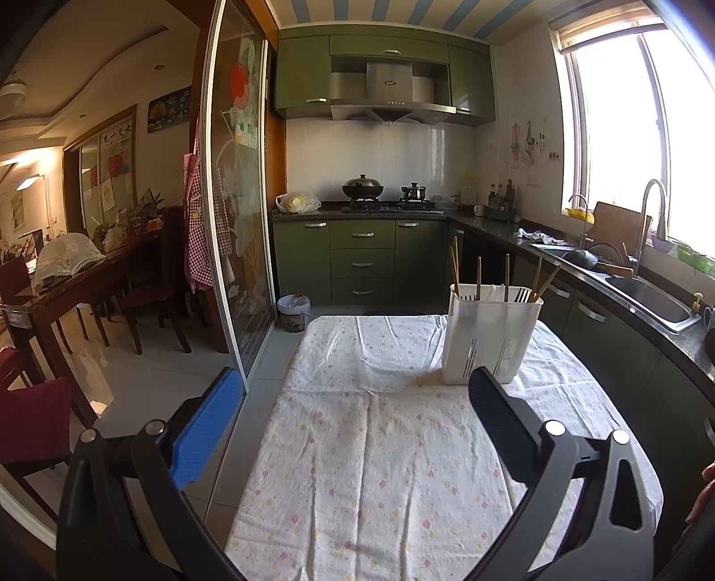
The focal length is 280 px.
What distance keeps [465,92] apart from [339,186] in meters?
1.380

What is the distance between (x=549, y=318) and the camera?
835mm

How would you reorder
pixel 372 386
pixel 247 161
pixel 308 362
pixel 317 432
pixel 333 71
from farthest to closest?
1. pixel 333 71
2. pixel 247 161
3. pixel 308 362
4. pixel 372 386
5. pixel 317 432

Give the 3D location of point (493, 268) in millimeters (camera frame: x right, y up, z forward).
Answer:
(715, 132, 1289)

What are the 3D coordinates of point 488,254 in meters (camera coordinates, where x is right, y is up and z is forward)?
(0.713, 0.208, 1.331)

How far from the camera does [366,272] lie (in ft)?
6.688

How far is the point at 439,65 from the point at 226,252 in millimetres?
2112

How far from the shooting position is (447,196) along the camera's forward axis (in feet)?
7.672

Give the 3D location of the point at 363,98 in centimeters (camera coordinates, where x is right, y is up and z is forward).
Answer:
(7.4, 170.3, 194.9)

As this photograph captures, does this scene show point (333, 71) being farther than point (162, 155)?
No

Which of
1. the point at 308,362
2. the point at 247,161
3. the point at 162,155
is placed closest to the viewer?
the point at 308,362

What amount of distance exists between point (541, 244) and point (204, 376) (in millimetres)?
1969

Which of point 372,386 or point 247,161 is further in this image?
point 247,161

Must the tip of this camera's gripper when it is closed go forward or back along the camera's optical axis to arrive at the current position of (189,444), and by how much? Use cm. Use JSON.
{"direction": "back", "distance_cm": 6.6}

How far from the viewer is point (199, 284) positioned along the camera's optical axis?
139.2 centimetres

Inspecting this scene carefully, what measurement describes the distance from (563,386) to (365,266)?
1715 millimetres

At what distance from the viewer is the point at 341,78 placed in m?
1.871

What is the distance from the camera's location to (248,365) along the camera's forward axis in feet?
4.602

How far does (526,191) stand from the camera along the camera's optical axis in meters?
1.611

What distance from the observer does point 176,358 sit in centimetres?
156.0

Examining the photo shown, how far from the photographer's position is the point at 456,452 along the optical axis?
29.6 cm

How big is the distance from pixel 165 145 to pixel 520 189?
10.702ft

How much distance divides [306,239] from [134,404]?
160.3cm

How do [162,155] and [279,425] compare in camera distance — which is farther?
[162,155]

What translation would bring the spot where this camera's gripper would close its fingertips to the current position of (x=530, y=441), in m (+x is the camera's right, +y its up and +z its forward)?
(0.052, -0.009, -0.070)

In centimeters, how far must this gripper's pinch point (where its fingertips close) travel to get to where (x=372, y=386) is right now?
31.8

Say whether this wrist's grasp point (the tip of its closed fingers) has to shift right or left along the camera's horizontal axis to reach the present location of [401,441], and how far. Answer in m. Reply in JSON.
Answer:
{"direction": "right", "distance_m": 0.062}
